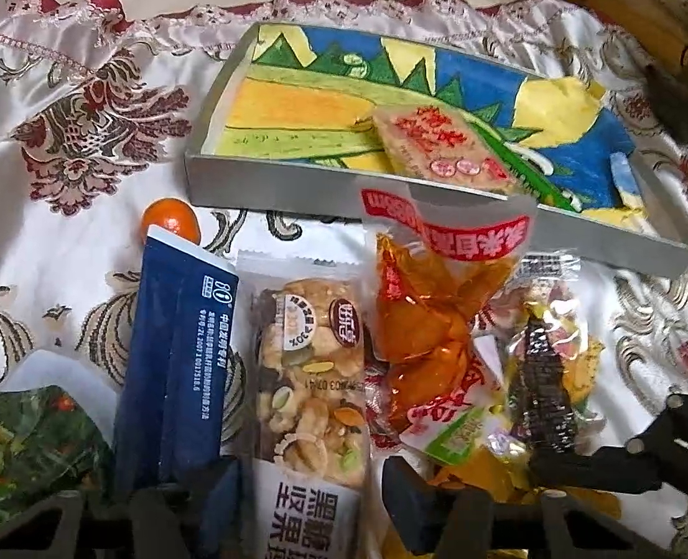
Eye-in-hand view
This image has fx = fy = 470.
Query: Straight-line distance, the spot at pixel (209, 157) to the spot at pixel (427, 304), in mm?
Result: Around 141 millimeters.
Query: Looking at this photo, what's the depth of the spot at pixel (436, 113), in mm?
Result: Roughly 325 millimeters.
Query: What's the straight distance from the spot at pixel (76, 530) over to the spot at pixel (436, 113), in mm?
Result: It's about 333 millimeters.
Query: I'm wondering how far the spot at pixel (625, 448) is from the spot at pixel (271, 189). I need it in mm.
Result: Somewhere around 219 millimeters.
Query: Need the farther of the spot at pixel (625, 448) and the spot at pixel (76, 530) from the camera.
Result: I'd go with the spot at pixel (625, 448).
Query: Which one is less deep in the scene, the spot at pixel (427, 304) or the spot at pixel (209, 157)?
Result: Looks like the spot at pixel (427, 304).
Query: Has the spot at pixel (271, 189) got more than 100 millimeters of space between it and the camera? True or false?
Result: true
